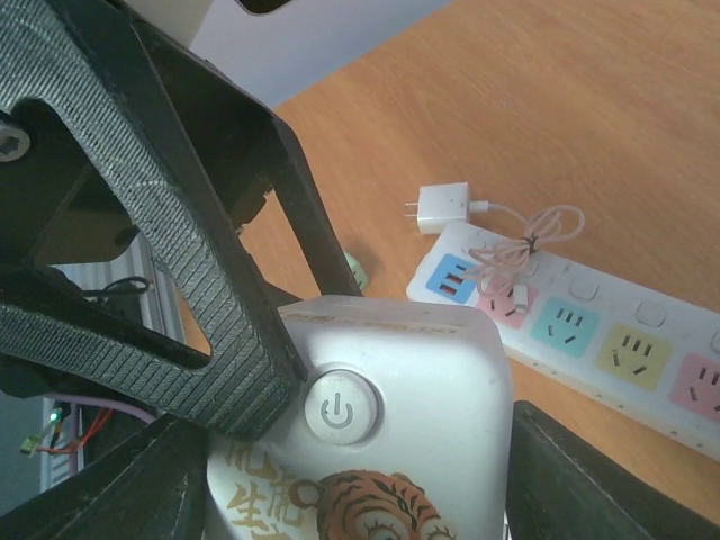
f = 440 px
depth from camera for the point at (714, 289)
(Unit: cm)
30.3 cm.

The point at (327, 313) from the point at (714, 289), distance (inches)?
13.0 in.

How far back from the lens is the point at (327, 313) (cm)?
9.0 cm.

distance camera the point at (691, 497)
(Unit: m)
0.254 m.

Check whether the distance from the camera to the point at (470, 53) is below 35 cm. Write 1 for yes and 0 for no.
0

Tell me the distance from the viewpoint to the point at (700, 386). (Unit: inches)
10.0 in.

